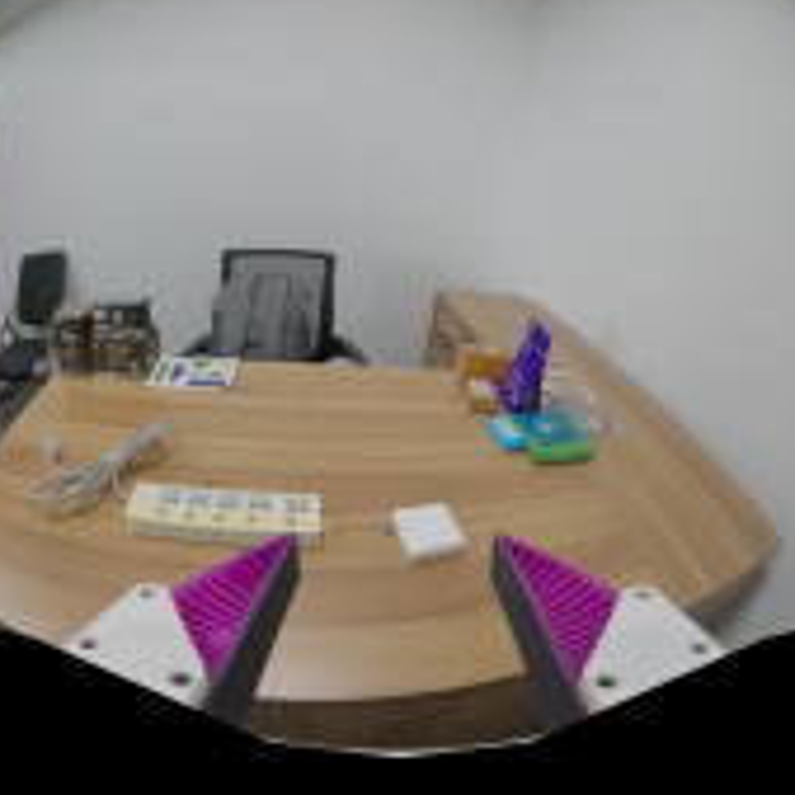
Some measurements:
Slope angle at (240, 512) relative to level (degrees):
1
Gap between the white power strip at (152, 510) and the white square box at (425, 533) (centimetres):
9.5
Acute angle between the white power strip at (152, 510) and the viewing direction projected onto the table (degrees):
75
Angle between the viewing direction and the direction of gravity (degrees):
60
